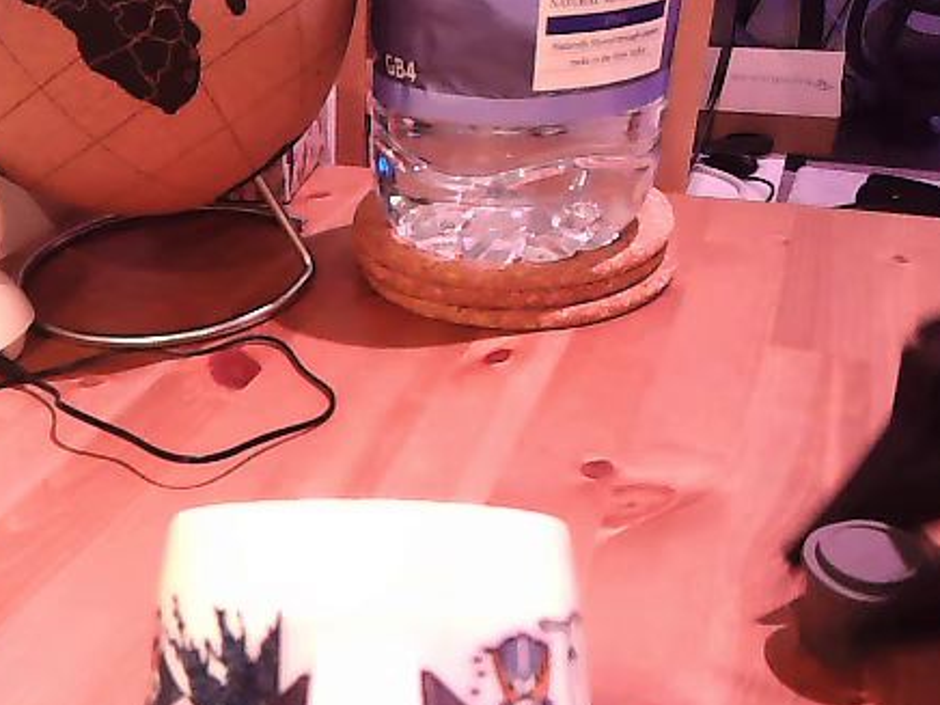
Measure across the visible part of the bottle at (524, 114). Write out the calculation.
Physical size ≈ 14.7 cm
Edges: (371, 114), (662, 114)
Size in the image = 662 - 371 = 291 px
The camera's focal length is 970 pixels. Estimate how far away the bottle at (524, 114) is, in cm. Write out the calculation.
Depth = focal length * physical size / size in the image = 970 * 14.7 / 291 = 49.0 cm
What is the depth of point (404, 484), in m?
0.43
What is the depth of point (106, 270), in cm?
62.5
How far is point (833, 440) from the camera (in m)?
0.43
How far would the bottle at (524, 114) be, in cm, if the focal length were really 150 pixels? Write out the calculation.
Depth = focal length * physical size / size in the image = 150 * 14.7 / 291 = 7.6 cm
